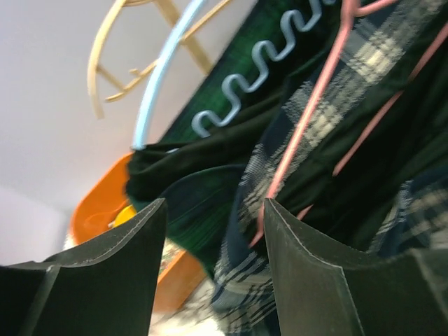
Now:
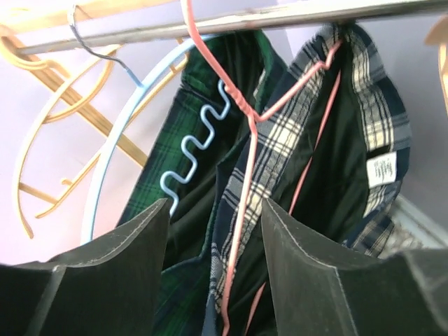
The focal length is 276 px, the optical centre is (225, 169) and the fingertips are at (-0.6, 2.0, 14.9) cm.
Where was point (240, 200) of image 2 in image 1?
[302, 116]
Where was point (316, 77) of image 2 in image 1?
out of view
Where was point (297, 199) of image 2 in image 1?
[372, 130]
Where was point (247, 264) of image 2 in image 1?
[296, 182]
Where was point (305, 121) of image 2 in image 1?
[410, 44]
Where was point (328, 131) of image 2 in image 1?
[434, 64]
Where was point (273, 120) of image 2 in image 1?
[367, 37]
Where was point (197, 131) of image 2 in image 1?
[276, 38]
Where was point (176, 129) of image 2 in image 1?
[252, 32]
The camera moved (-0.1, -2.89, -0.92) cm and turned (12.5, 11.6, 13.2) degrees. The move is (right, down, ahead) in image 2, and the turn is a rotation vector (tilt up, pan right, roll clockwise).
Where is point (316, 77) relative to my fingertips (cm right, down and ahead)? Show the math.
Match in image 1: out of view, so can't triangulate
Depth ≈ 29.8 cm
Right of the camera = (x − centre x) × depth ÷ focal length = (316 − 225) × 29.8 ÷ 276 = 9.8 cm
Down from the camera = (y − centre y) × depth ÷ focal length = (77 − 169) × 29.8 ÷ 276 = -9.9 cm
From the fingertips = (right, down, depth) − fingertips = (9.8, -9.9, 29.8) − (-0.6, 2.0, 14.9) = (10.4, -11.9, 14.9) cm
Between the fingers? no
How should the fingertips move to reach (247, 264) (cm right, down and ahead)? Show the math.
Match in image 1: (296, 182)
Lens distortion: small
Corrected for the turn = (296, 182) rotated by (-12.5, -11.6, -13.2) degrees = (248, 232)
Shift in y = 232 − 264 = -32 px
Pixels from centre = 232 − 169 = 63 px
Depth = (focal length × move down − pixels from centre × move ahead) ÷ shift = (276 × (-2.89) − 63 × (-0.92)) ÷ (-32) = (-797.64 − (-57.96)) ÷ (-32) = -739.68 ÷ (-32) = 23.1 cm
Right of the camera = (x − centre x) × depth ÷ focal length = (247 − 225) × 23.1 ÷ 276 = 1.8 cm
Down from the camera = (y − centre y) × depth ÷ focal length = (264 − 169) × 23.1 ÷ 276 = 8.0 cm
From the fingertips = (right, down, depth) − fingertips = (1.8, 8.0, 23.1) − (-0.6, 2.0, 14.9) = (2.4, 6.0, 8.2) cm
Between the fingers? no
